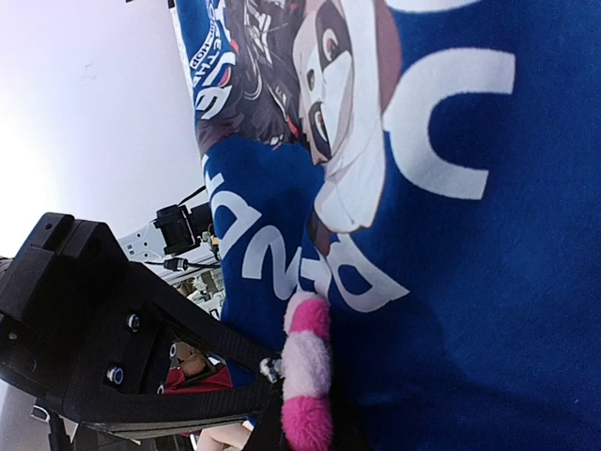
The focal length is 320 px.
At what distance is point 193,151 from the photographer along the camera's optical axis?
2.386 ft

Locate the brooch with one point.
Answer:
(271,368)

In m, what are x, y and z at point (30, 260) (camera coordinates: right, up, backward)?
(-0.092, -0.012, -0.081)

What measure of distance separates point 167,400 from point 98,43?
71.5 centimetres

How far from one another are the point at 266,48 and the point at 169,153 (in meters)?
0.65

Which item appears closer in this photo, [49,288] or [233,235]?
[49,288]

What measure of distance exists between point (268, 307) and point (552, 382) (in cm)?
9.9

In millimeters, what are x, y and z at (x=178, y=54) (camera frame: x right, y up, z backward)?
(-268, 370, -595)

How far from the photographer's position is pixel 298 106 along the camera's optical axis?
0.12 m

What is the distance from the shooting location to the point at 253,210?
0.14 metres

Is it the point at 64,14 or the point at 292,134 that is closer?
the point at 292,134

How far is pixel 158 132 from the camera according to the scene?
2.179 feet

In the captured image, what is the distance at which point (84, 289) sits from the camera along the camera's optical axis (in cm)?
9.2

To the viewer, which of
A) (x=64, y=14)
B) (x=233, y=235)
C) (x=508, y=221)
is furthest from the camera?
(x=64, y=14)

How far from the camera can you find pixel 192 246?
1.823 ft

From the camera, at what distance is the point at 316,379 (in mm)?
63

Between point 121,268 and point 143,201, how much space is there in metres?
0.70

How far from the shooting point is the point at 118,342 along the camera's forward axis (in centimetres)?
9.4

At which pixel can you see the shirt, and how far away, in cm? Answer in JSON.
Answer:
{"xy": [488, 282], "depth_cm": 5.8}
